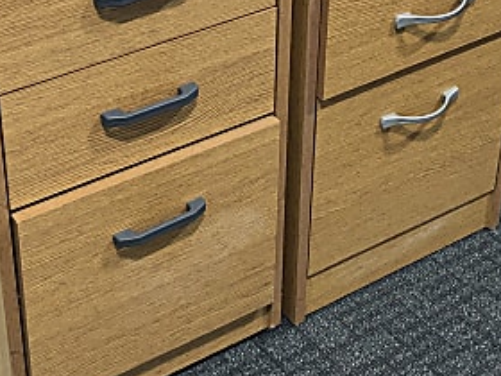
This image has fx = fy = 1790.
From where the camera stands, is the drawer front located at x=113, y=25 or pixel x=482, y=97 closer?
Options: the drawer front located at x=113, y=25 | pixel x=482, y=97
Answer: the drawer front located at x=113, y=25
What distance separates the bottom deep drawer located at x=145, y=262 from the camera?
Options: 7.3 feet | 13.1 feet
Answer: 7.3 feet
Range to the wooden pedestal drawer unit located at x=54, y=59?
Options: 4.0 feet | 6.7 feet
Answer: 6.7 feet
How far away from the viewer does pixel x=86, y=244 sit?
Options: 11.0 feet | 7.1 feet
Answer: 7.1 feet
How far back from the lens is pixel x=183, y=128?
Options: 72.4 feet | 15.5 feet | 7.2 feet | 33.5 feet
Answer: 7.2 feet
